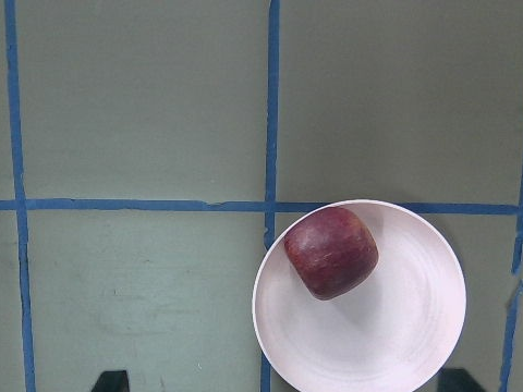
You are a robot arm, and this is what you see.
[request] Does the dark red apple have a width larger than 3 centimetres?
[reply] yep
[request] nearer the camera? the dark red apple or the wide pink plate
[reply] dark red apple
